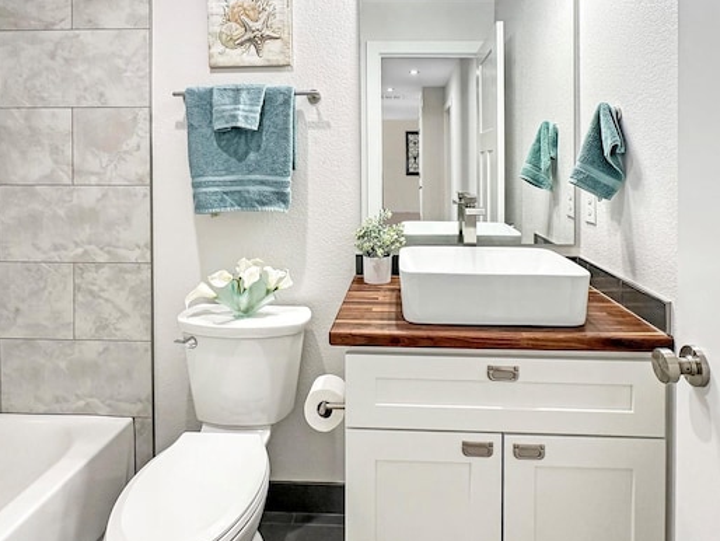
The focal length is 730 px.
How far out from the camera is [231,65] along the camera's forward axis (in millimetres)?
2415

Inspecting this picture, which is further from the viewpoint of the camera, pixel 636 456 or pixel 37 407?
pixel 37 407

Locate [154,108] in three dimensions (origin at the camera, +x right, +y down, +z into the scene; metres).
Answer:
(-0.68, -0.54, 2.46)

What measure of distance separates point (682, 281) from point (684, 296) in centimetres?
2

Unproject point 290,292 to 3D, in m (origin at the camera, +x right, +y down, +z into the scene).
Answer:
(-0.24, 0.07, 2.49)

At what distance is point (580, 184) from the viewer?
6.24ft

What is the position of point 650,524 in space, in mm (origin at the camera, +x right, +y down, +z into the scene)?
(643, 563, 1575)

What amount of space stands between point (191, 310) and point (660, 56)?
4.97ft

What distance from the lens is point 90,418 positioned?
253 cm

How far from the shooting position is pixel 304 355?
2496mm

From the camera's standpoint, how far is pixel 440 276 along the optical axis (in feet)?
5.41

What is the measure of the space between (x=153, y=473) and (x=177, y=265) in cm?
85

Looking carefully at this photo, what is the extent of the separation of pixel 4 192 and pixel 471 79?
160 centimetres

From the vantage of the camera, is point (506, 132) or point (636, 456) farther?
point (506, 132)

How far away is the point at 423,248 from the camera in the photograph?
230cm

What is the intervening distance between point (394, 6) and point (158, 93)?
2.71 feet

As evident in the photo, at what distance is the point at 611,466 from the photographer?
1.58 metres

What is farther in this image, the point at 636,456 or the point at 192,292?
the point at 192,292

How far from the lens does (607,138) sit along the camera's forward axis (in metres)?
1.83

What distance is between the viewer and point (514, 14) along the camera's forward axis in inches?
92.8

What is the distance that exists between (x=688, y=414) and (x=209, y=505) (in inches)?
43.9
